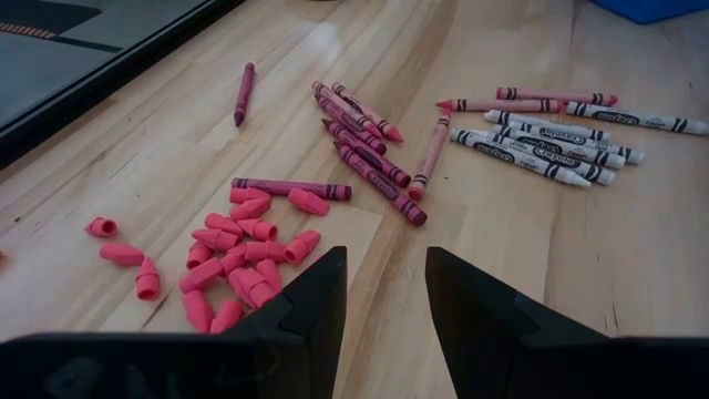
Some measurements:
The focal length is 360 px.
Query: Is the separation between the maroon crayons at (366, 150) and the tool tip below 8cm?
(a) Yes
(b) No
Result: b
